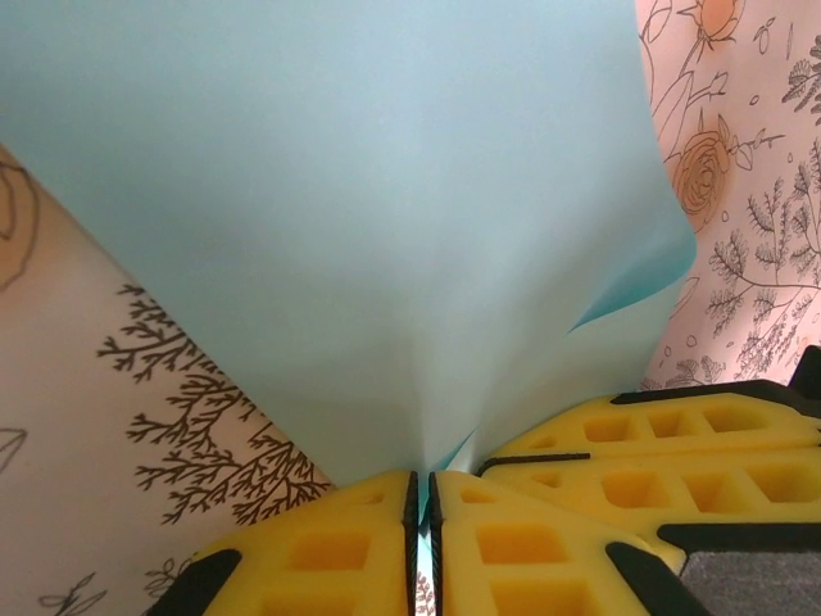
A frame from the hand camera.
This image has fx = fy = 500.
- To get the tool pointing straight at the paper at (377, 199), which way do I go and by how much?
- Left by 0.007 m, up by 0.054 m.
